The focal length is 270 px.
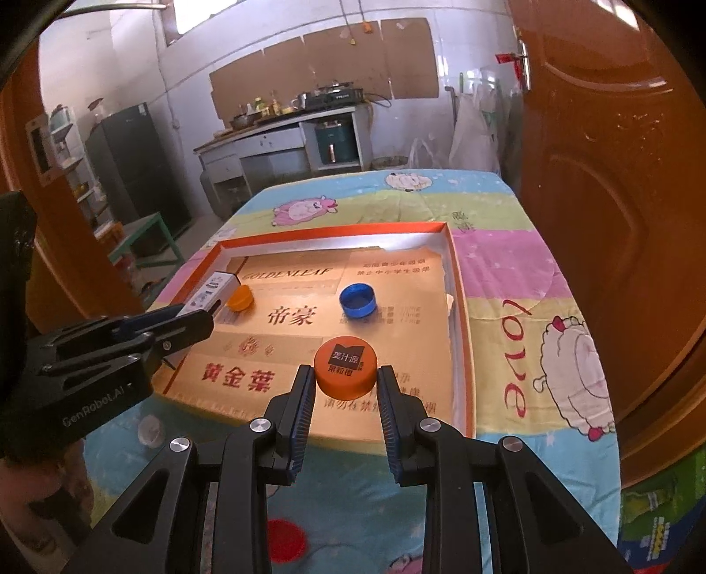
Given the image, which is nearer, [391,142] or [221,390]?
[221,390]

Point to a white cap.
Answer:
[149, 431]

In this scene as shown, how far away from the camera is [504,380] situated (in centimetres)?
17.0

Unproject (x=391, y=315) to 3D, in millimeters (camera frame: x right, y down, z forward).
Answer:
(36, 11, 227)

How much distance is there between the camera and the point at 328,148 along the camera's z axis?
1.52 m

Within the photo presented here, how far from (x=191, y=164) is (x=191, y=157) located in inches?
3.05

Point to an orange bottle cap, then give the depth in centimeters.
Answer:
[346,371], 11.8 centimeters

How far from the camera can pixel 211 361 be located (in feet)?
0.76

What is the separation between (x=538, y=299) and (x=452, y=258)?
0.10 m

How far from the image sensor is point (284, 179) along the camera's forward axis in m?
1.89

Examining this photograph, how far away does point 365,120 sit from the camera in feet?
4.76

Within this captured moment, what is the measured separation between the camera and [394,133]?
1645 mm

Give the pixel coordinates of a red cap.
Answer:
[286, 539]

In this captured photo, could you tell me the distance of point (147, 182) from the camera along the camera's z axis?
1.85m

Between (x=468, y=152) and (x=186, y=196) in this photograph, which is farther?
(x=186, y=196)

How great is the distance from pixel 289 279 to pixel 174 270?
1625 millimetres

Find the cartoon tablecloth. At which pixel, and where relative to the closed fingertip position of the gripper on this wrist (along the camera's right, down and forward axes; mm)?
[529,273], offset (191, -67, 113)

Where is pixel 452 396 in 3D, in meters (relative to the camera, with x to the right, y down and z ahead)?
(0.072, 0.064, 0.170)

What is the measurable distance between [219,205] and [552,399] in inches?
90.83

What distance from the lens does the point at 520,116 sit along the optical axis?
0.97m

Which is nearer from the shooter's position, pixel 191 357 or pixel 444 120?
pixel 191 357
